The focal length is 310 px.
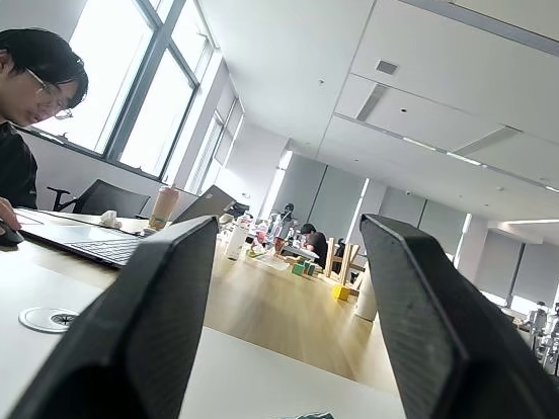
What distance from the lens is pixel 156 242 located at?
72 millimetres

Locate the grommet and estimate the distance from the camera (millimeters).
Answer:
(48,319), 329 millimeters

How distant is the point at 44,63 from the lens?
76.1cm

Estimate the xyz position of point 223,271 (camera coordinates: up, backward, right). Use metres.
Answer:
(-0.204, -1.001, -0.184)

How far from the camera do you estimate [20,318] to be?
1.029ft

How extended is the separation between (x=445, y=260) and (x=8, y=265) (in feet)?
1.82

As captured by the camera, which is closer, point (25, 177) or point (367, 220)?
point (367, 220)

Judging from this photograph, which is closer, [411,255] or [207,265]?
[411,255]

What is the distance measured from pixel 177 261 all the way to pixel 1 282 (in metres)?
0.44

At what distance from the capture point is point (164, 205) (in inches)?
43.83

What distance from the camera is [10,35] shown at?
0.74 m

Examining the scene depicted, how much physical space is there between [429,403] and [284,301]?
86.8 cm

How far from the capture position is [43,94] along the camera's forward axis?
77.7 cm

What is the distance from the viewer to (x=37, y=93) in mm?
772

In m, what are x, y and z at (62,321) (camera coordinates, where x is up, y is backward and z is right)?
(-0.123, -0.336, -0.238)

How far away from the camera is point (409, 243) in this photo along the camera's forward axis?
0.07 metres

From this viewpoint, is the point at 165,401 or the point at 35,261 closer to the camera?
the point at 165,401

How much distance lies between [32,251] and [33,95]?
1.555ft
